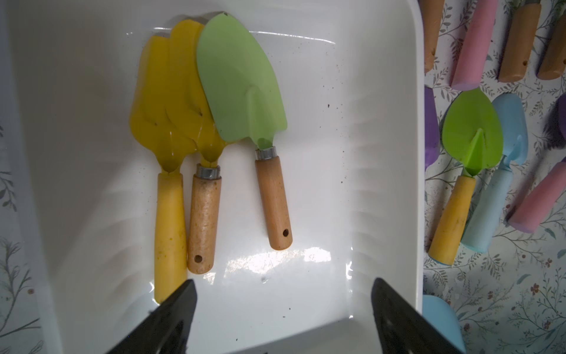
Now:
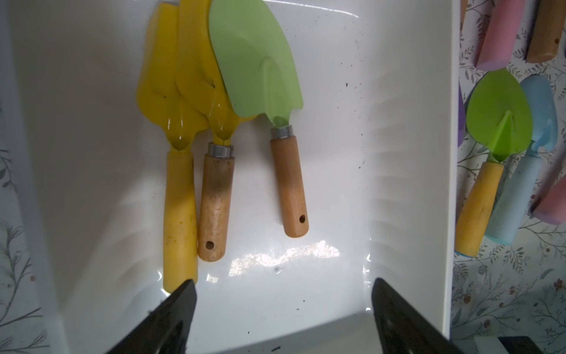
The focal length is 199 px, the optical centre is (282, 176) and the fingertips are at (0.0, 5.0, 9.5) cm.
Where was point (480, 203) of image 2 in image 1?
[455, 215]
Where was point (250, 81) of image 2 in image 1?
[235, 108]
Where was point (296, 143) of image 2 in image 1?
[279, 163]
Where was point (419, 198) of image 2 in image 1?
[393, 213]
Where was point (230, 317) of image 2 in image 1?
[219, 325]
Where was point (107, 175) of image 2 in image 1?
[101, 195]
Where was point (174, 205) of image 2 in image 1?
[164, 223]
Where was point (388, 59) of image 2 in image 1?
[365, 82]
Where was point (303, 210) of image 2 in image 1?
[286, 224]
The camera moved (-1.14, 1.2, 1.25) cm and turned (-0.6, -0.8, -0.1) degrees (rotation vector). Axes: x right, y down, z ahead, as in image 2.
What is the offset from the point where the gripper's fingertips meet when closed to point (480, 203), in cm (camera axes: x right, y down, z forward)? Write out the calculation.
Match in image 1: (455, 215)
Lens distortion: small, but non-square pixels can throw off triangulation
Depth ≈ 21.5 cm
Right of the camera ≈ 21.5 cm
Down from the camera ≈ 2.8 cm
From the fingertips = (right, down, depth) − fingertips = (21.5, 2.8, 21.5) − (0.0, 5.0, 9.5) = (21.5, -2.2, 12.0) cm
Is that point where the fingertips would close? no
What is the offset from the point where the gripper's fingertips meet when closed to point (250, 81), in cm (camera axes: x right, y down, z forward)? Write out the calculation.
Match in image 1: (235, 108)
Lens distortion: small, but non-square pixels can throw off triangulation
Depth ≈ 14.1 cm
Right of the camera ≈ -2.3 cm
Down from the camera ≈ -6.3 cm
From the fingertips = (right, down, depth) − fingertips = (-2.3, -6.3, 14.1) − (0.0, 5.0, 9.5) = (-2.3, -11.3, 4.6) cm
Is that point where the fingertips would close? no
